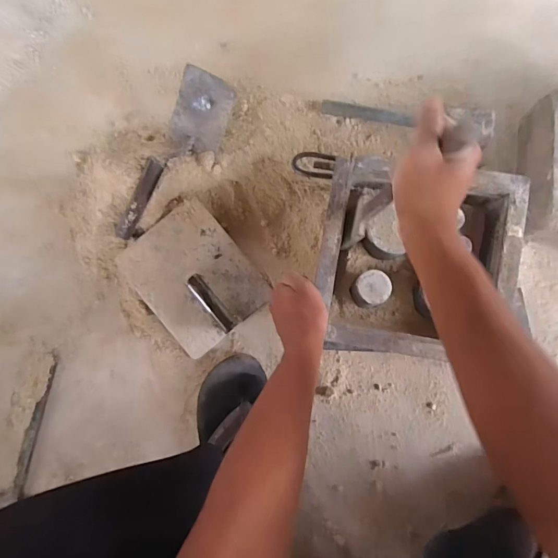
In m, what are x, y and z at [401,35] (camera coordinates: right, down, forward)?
(0.209, -0.416, 0.671)

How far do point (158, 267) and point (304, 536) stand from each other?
0.461 m

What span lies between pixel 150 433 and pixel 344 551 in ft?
1.110

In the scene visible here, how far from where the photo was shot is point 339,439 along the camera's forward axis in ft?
1.981

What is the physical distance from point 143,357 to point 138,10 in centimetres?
63.3

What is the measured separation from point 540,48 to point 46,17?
0.868 metres

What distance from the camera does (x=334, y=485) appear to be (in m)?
0.593

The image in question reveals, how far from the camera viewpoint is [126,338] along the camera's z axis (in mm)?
639

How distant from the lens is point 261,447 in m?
0.308

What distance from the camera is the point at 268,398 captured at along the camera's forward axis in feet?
1.204

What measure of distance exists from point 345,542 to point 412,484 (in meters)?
0.131

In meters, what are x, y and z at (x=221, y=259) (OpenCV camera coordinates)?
(-0.091, -0.030, 0.630)

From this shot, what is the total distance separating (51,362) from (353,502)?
0.521m

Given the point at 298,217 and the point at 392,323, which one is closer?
the point at 392,323

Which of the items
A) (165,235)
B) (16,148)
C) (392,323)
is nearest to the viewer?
(392,323)

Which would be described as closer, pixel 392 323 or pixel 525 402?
pixel 525 402

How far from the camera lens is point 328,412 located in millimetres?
608

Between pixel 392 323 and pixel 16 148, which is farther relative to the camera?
pixel 16 148

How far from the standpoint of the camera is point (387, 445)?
597 mm

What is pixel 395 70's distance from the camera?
2.179 ft

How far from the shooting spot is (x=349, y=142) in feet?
2.114

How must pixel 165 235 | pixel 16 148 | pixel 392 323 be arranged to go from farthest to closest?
pixel 16 148 > pixel 165 235 > pixel 392 323

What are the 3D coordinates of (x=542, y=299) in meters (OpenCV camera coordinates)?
(0.405, 0.031, 0.605)
